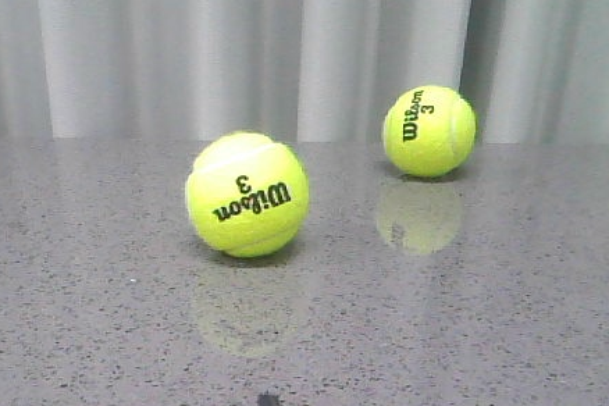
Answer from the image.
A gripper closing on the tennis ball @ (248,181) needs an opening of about 2.6 inches.
